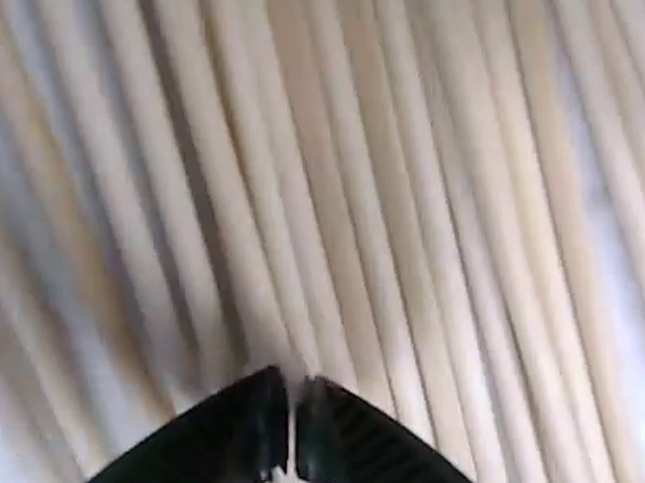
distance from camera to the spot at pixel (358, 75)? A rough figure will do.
126 millimetres
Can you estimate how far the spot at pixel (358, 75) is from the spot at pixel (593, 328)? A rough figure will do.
68 millimetres
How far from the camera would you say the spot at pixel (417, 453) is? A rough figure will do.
106 millimetres
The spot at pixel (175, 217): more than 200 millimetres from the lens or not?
no
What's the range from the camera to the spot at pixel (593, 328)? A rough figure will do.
141 millimetres
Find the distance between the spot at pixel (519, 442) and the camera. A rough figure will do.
142 millimetres
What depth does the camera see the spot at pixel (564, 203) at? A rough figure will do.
137 millimetres
